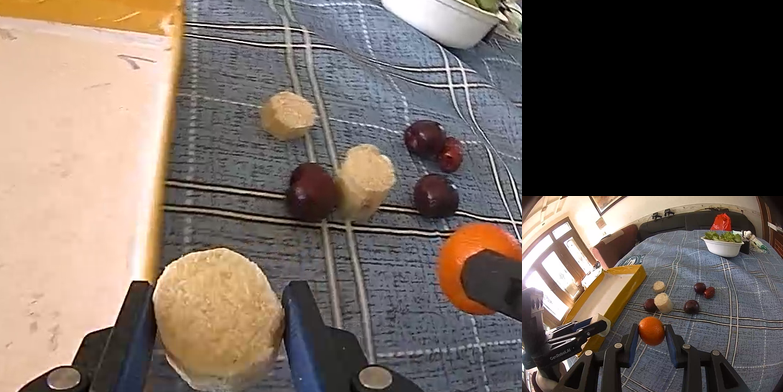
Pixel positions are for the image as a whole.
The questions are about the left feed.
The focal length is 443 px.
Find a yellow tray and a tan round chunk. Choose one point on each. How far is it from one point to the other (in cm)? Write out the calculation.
Yellow tray: at (160, 152), depth ≈ 19.0 cm
Tan round chunk: at (219, 331), depth ≈ 10.7 cm
Difference in the image plane ≈ 5.5 cm
Depth difference = 19.0 − 10.7 = 8.3 cm
Total distance = √(difference in the image plane² + depth difference²) = √(5.5² + 8.3²) = 10.0 cm
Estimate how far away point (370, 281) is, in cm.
21.1
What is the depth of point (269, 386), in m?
0.167
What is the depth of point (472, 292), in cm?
13.6
